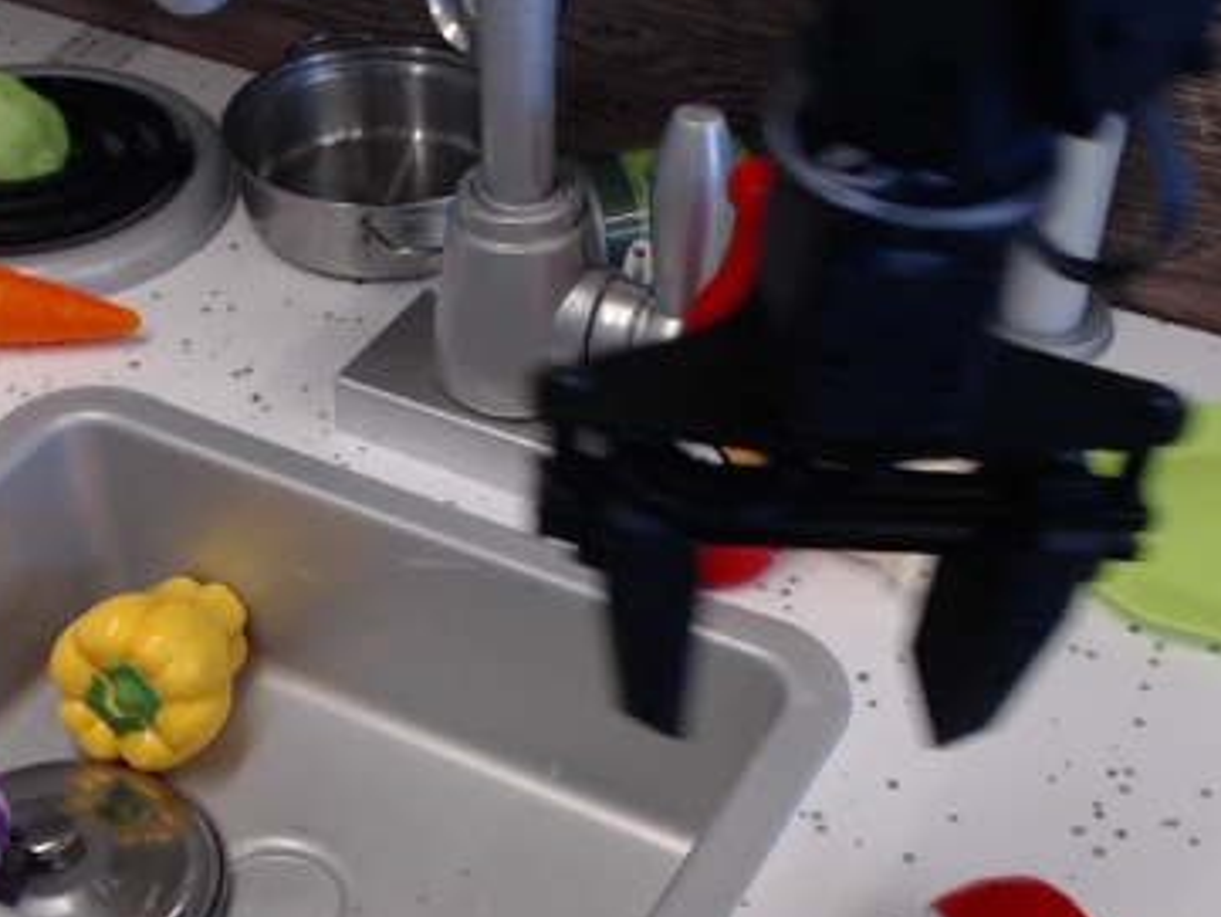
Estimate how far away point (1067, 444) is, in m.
0.315
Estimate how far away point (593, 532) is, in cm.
33.0
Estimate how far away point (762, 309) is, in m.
0.325
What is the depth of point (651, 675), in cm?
34.2
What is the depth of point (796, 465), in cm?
33.3
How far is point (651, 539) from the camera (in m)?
0.319
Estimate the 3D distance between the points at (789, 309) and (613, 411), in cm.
3.0
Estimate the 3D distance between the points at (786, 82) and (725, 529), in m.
0.069
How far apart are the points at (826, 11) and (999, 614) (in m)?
0.104
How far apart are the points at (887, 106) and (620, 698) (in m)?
0.113
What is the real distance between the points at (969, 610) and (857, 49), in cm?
10.5
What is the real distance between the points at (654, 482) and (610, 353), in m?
0.021
